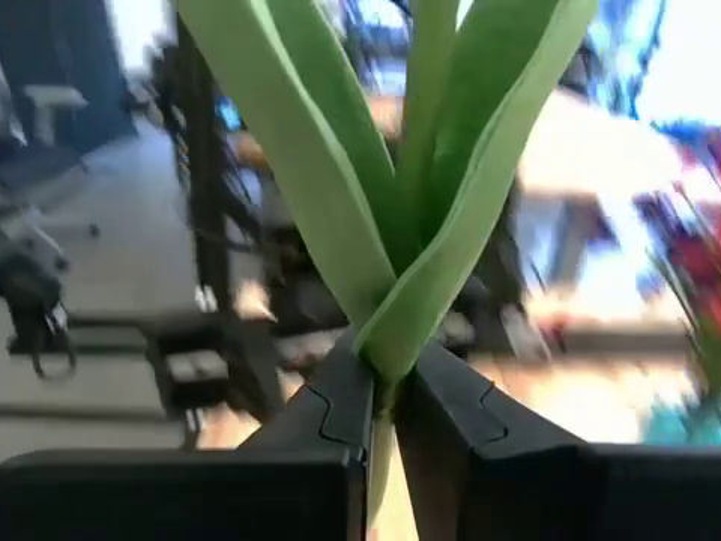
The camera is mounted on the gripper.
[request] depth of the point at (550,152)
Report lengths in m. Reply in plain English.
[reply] Looks like 1.71 m.
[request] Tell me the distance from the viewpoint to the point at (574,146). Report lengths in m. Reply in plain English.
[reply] Roughly 1.81 m from the viewpoint.
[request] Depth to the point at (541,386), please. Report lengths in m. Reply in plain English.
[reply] The depth is 0.65 m.
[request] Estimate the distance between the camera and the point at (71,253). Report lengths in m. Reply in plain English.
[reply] It's 2.50 m away.
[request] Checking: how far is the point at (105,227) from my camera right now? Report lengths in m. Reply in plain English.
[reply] Estimated at 2.79 m.
